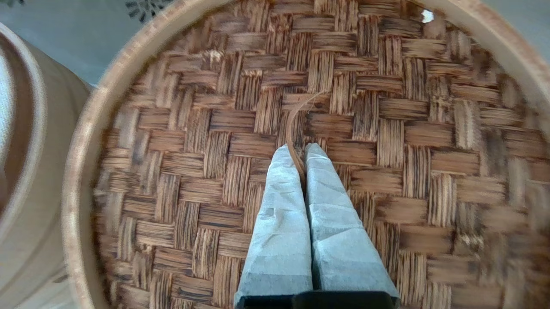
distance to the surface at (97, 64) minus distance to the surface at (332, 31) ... 27.8 cm
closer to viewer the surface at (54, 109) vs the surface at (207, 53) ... The surface at (207, 53)
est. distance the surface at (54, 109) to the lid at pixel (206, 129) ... 13.6 cm
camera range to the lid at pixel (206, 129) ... 16.7 cm
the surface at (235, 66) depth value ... 16.6 cm
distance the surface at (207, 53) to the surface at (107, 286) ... 15.3 cm
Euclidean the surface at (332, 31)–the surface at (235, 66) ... 5.9 cm
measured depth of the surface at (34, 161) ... 18.7 cm
